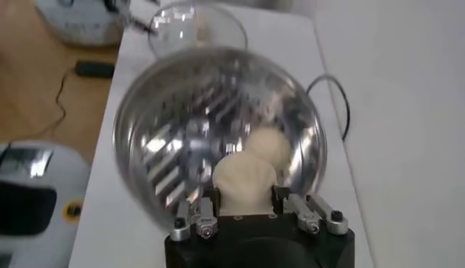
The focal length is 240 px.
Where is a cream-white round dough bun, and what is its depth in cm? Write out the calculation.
Position in the image: (267, 143)
Endpoints: (251, 133), (288, 158)
Size in pixels = √((288 − 251)² + (158 − 133)²) = 45 px
Real size ≈ 7.2 cm
Depth = focal length × real size ÷ size in pixels = 240 × 7.2 ÷ 45 = 38.4 cm
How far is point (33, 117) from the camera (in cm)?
124.1
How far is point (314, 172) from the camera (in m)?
0.343
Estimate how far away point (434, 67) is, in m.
0.409
